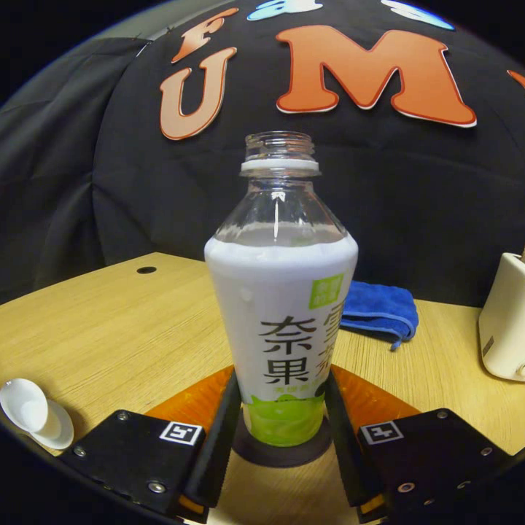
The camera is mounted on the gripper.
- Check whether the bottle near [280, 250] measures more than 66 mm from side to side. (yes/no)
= no
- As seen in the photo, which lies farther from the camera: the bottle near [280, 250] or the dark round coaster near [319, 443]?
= dark round coaster
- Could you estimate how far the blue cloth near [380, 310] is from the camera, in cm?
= 29.6
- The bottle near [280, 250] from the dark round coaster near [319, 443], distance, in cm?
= 16.1
